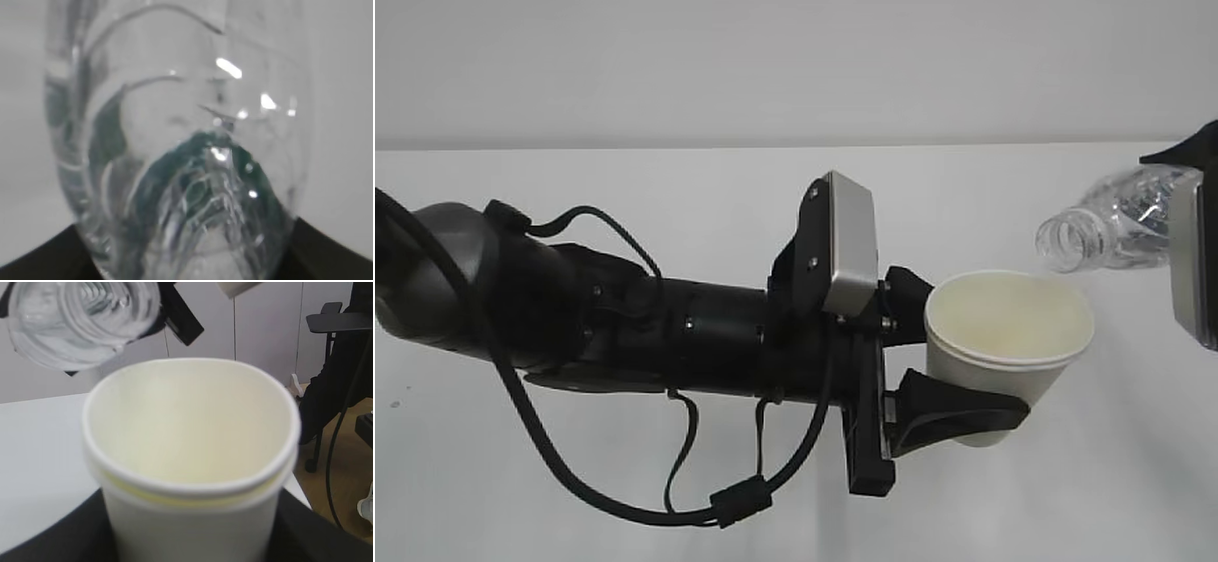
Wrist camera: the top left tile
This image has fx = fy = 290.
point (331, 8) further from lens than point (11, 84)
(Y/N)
Y
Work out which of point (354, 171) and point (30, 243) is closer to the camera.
point (30, 243)
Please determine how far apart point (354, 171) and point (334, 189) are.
33 mm
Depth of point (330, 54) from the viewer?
371 mm
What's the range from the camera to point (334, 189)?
368 mm
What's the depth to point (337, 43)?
369 mm
